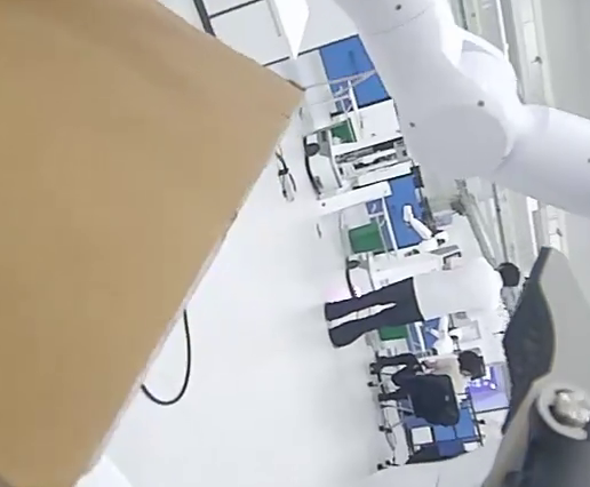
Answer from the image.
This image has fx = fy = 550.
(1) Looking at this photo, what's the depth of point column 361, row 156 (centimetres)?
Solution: 534.3 centimetres
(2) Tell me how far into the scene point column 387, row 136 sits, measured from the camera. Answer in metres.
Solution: 5.318 metres
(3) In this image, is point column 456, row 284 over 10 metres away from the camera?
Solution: No
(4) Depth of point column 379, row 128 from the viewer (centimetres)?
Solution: 531.7 centimetres
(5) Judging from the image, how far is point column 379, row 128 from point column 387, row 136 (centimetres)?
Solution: 11.0 centimetres
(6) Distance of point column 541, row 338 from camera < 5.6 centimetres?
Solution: No
